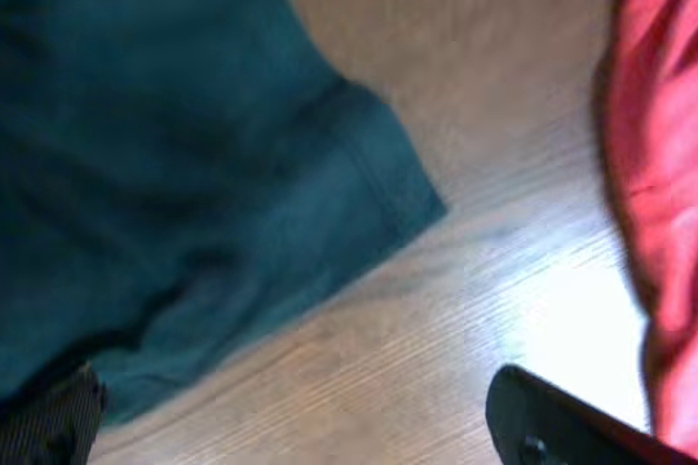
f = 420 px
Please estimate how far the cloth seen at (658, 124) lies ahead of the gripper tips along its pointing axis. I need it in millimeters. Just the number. 96
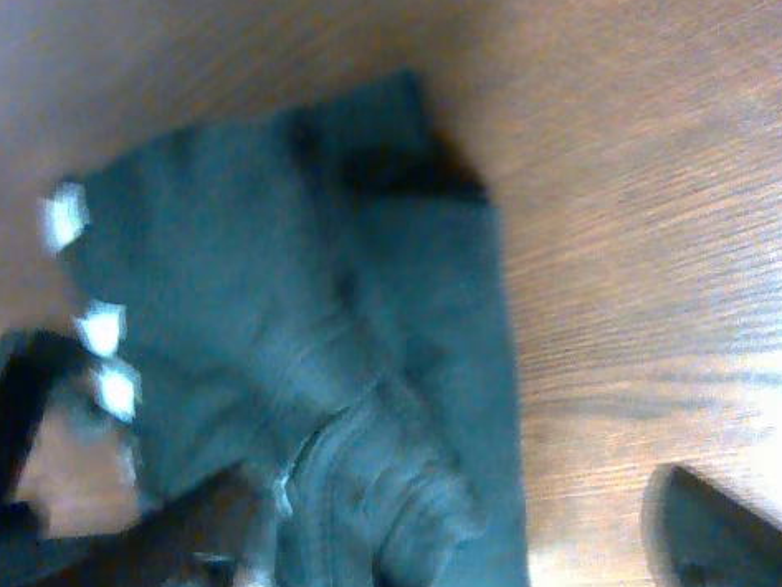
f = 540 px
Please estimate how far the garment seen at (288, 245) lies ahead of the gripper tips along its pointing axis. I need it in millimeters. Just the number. 124
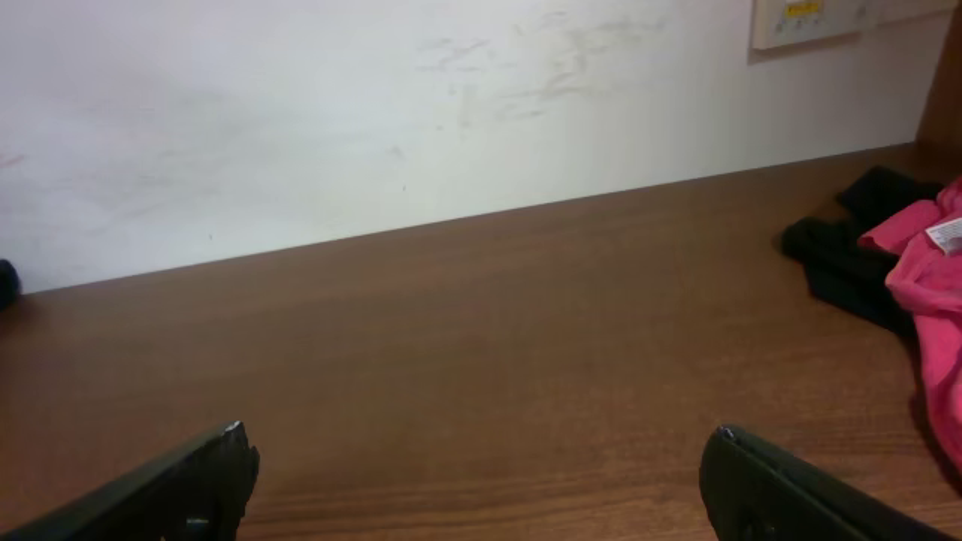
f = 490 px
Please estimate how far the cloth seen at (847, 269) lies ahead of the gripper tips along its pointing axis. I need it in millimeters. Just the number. 269
